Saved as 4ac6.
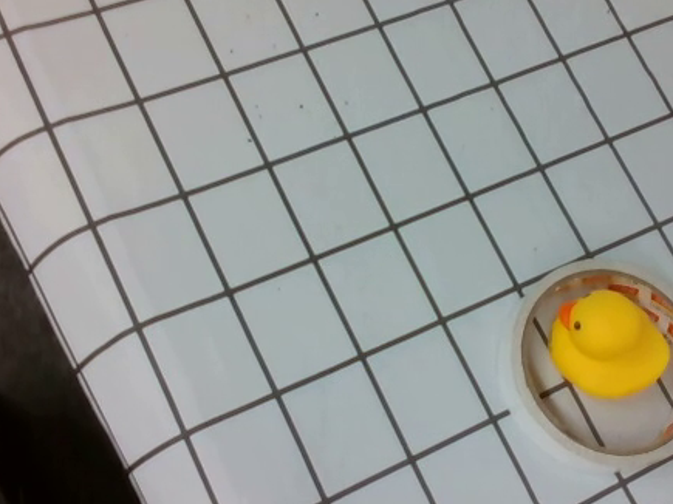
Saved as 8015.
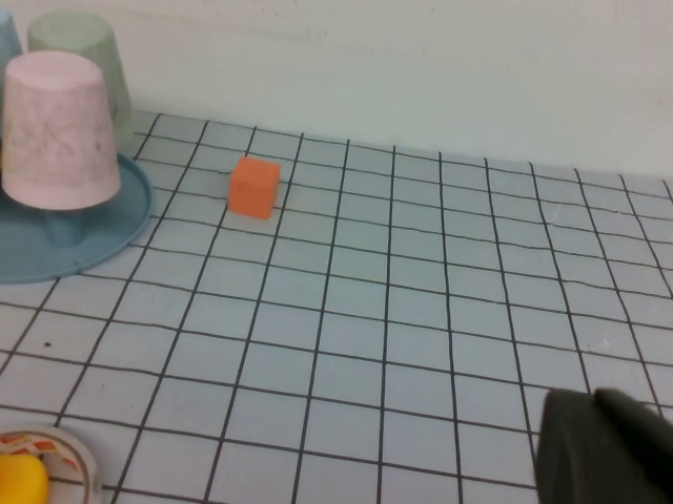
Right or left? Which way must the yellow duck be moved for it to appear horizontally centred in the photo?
Right
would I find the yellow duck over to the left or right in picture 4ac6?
Right
